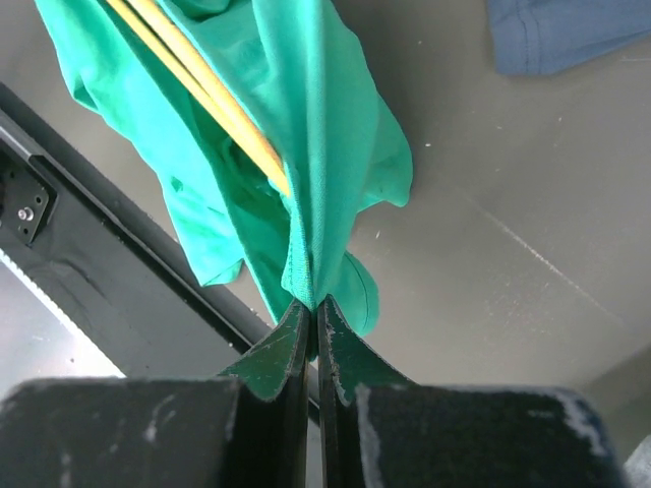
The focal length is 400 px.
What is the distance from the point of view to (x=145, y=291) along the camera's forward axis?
0.373m

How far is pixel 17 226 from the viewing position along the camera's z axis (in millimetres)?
406

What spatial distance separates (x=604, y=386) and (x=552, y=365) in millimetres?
33

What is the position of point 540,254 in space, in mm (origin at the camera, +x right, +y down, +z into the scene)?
(142, 5, 260)

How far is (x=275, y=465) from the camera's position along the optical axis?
4.5 centimetres

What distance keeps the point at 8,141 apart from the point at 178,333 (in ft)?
0.868

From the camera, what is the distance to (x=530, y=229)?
25.9 cm

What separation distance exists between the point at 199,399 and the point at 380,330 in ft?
0.935

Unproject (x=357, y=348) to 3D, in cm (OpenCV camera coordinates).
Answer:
(0.7, 2.4, 9.3)

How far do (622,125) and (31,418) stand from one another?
0.295m

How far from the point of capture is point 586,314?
0.258 metres

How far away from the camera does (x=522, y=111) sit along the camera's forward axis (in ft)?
0.813

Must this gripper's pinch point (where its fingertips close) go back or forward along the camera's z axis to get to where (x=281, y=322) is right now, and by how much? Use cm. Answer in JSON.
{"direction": "back", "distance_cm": 3.9}

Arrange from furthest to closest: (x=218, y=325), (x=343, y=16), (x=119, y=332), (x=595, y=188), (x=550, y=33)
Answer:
(x=119, y=332) > (x=218, y=325) > (x=343, y=16) > (x=595, y=188) > (x=550, y=33)

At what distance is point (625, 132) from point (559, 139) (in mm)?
34

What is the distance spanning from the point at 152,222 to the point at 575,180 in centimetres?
34.0

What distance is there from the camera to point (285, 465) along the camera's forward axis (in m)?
0.055

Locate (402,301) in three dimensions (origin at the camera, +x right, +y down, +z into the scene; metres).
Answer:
(0.057, 0.040, 0.298)

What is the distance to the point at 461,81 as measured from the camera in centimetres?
25.6

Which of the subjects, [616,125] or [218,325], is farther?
[218,325]

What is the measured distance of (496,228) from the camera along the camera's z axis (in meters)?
0.266

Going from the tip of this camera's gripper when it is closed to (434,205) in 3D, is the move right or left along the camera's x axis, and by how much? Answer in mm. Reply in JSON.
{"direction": "right", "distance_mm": 80}

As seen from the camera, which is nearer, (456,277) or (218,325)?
(456,277)

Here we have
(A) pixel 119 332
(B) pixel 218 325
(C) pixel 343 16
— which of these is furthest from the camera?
(A) pixel 119 332

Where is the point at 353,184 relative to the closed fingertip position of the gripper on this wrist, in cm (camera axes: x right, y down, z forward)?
(1.5, -4.6, 1.5)

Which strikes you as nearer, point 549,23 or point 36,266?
point 549,23

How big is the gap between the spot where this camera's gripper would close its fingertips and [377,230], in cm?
15.3
